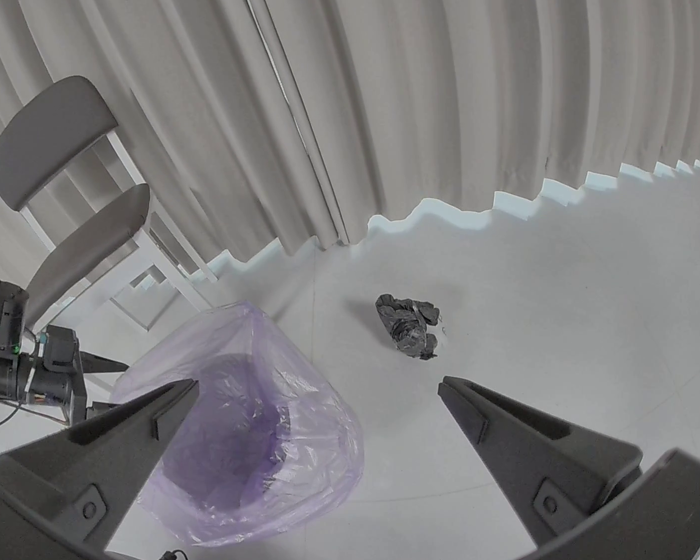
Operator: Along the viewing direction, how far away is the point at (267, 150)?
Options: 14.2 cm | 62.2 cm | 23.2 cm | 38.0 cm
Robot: 62.2 cm
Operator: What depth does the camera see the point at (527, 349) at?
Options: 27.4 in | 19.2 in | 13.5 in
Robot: 19.2 in
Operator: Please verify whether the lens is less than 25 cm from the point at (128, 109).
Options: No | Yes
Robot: No
